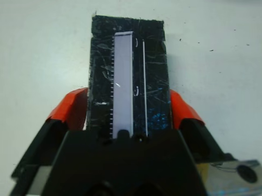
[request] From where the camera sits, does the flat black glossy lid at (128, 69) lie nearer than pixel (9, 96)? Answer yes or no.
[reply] Yes.
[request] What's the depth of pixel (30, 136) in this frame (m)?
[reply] 0.131 meters.
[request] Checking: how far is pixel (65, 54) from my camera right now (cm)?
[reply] 14.6 centimeters.
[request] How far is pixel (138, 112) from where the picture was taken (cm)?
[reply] 9.2 centimeters.
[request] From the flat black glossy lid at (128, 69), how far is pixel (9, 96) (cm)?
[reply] 14.5 centimeters.
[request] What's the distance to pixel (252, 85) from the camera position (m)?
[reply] 0.132 meters.
